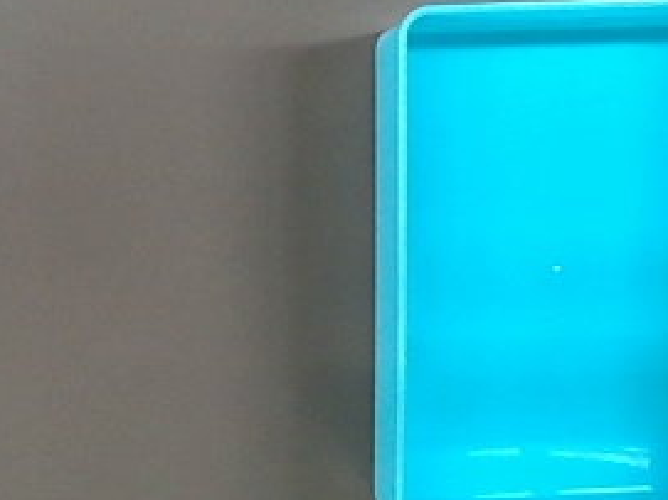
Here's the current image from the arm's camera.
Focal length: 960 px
Query: What depth would a depth sensor at the camera report for the empty bin at 385,279?
Result: 57.0 cm
Query: Please report the distance between the lens and point 306,466.
Result: 62.1 cm
Query: What depth does the camera see point 112,392 at?
Result: 58.9 cm
Query: What's the spatial distance between the empty bin at 385,279 and point 306,466?
Result: 14.0 cm
